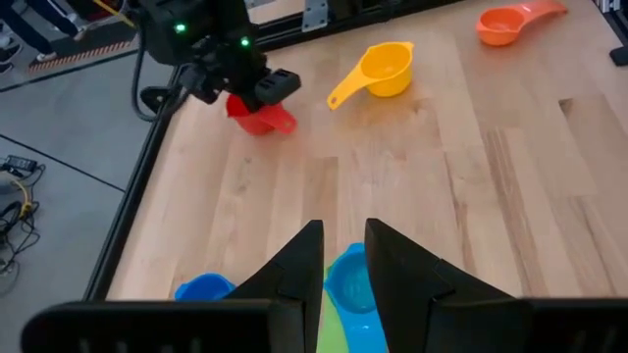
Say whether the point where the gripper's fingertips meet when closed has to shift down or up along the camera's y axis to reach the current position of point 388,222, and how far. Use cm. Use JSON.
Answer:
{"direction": "down", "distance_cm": 3.1}

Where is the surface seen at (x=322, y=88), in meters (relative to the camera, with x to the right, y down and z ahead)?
(0.009, -0.152, 0.531)

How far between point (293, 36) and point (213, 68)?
279 millimetres

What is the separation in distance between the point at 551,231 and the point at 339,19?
48.3 cm

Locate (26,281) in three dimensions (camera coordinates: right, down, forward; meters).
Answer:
(-1.638, 0.578, 1.778)

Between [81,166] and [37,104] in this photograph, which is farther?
[37,104]

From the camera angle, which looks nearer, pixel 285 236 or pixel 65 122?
pixel 285 236

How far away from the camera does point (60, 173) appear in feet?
7.330

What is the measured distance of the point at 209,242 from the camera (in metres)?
0.447

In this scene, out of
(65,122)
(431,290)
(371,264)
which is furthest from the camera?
(65,122)

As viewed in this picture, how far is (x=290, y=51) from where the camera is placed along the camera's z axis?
2.006 feet

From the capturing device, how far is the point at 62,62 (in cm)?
324.6

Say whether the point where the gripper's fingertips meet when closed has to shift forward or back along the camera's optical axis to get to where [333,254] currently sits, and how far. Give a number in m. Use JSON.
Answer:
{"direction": "forward", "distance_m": 0.270}

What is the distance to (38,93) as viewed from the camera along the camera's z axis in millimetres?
3032

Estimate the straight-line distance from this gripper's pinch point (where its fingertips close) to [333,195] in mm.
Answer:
312

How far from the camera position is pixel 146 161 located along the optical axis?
0.564 meters

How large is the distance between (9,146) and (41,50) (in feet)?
5.042

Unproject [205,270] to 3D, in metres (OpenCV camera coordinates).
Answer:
(-0.149, 0.122, 0.426)

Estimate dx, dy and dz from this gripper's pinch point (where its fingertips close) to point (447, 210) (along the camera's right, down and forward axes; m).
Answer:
(0.140, 0.016, 0.252)

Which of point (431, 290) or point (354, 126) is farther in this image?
point (354, 126)

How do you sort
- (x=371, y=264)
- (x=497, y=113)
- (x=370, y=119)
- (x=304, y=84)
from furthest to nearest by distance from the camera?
(x=304, y=84)
(x=370, y=119)
(x=497, y=113)
(x=371, y=264)

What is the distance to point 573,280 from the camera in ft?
0.956

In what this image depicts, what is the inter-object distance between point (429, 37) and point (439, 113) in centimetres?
16.1

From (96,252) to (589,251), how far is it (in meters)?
2.072

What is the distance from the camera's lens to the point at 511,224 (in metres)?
0.332

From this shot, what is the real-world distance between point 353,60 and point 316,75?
0.068m

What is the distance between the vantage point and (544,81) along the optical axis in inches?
15.93
